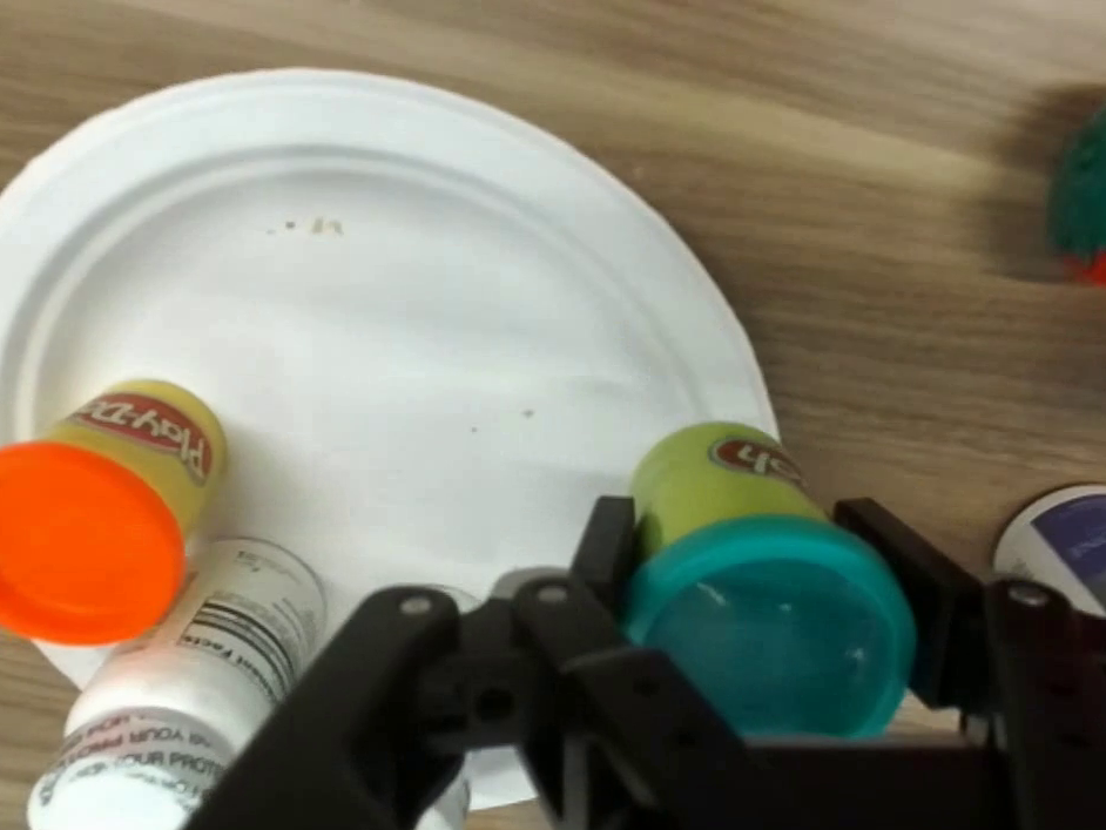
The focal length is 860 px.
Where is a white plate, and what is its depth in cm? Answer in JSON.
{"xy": [351, 304], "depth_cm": 22.1}
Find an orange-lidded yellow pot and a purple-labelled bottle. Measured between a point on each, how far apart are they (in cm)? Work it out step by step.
Orange-lidded yellow pot: at (85, 518), depth ≈ 19.0 cm
Purple-labelled bottle: at (1103, 550), depth ≈ 21.3 cm
Offset across the image ≈ 23.9 cm
Depth offset = 21.3 − 19.0 = 2.3 cm
Distance = √(offset across the image² + depth offset²) = √(23.9² + 2.3²) = 24.0 cm
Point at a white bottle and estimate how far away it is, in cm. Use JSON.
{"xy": [193, 688], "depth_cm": 19.9}
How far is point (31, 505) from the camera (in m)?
0.188
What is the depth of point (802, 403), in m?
0.230
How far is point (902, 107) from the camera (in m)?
0.198
